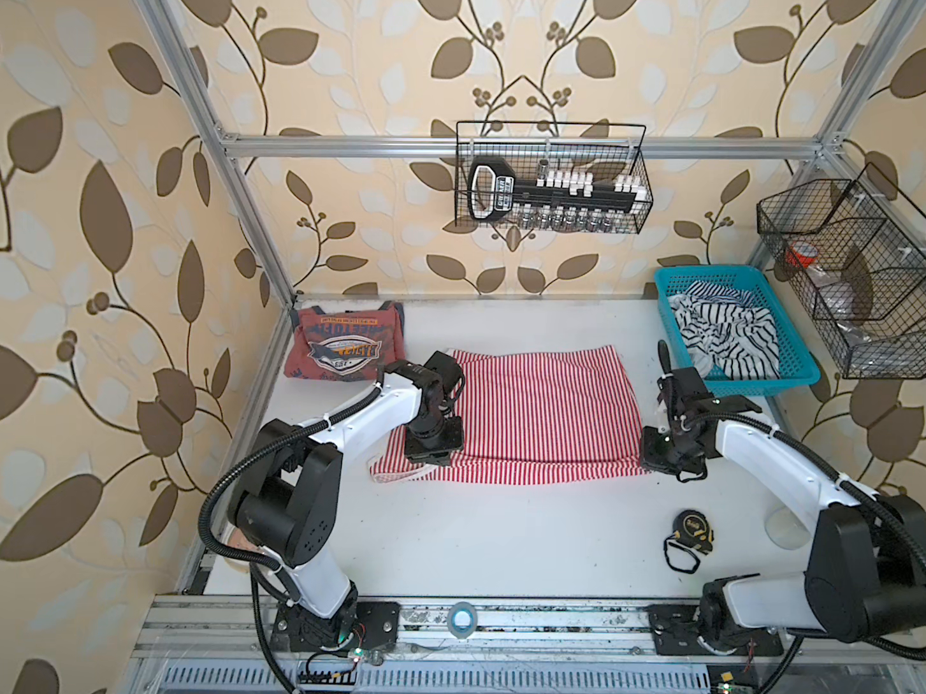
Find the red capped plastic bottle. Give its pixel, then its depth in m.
(802, 252), 0.896 m
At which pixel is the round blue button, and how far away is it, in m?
(462, 617), 0.769 m
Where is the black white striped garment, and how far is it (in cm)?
(723, 329), 109.0 cm
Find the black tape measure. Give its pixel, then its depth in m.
(691, 527), 0.830 m
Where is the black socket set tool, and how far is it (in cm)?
(561, 199), 84.7 cm
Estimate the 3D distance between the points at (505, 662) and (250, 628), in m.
0.419
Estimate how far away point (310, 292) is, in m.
1.266
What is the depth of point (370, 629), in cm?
74.8
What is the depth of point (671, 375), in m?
0.725
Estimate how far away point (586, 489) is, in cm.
90.9
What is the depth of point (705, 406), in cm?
64.0
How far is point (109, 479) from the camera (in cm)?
68.9
